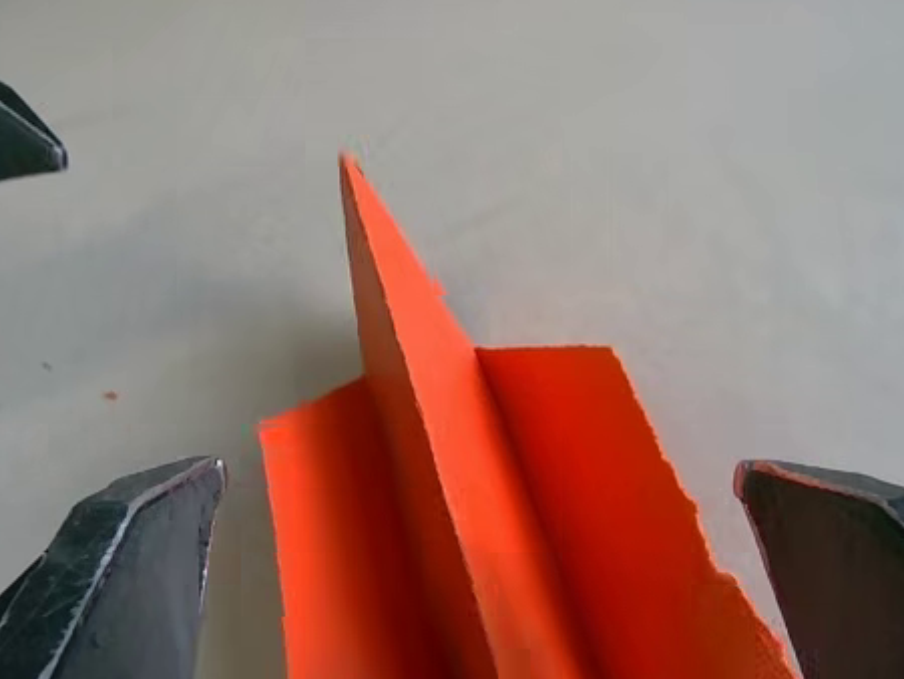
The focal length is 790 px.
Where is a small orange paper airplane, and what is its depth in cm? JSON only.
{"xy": [525, 653], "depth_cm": 11.0}
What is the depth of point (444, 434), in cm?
12.9
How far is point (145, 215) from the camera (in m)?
0.26
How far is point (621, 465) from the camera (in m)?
0.14
